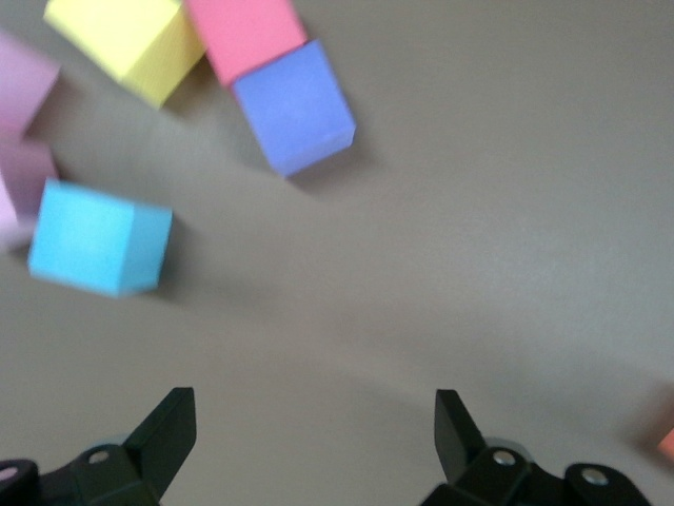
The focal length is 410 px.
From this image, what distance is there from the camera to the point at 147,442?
11.5 cm

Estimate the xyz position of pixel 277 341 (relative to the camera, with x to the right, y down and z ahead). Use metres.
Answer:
(-0.051, 0.067, 0.330)

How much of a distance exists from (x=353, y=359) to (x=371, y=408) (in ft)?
0.14

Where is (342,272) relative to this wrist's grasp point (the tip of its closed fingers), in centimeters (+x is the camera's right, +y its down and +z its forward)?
(1.2, -5.0, 16.2)

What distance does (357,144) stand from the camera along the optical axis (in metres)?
0.32

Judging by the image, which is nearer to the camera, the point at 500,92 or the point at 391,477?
the point at 500,92

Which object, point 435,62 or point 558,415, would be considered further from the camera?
point 558,415

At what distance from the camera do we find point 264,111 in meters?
0.26

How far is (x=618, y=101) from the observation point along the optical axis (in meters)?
0.32

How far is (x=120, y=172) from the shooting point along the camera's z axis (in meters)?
0.32

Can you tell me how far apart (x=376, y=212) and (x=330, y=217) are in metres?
0.04

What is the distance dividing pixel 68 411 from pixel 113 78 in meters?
0.27

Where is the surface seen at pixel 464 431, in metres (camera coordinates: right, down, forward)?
(0.037, 0.051, 0.119)

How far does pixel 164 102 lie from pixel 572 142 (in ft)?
1.06

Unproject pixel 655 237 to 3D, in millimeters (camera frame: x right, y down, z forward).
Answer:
(256, -16, 329)

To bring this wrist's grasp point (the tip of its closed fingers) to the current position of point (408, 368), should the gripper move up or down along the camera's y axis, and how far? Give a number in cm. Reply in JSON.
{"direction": "down", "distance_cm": 2.8}

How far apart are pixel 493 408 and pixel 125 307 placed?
31.1 cm

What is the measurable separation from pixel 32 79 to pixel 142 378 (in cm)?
24.1

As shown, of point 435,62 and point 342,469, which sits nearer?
point 435,62

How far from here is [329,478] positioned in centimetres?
33.9

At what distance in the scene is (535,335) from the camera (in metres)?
0.33

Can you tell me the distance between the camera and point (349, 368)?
33.2 cm

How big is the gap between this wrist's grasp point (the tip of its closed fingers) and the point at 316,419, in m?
0.18

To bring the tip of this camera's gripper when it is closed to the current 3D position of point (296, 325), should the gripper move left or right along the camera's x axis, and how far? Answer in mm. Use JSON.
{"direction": "left", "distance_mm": 25}

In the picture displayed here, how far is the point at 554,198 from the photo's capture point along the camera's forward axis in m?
0.33
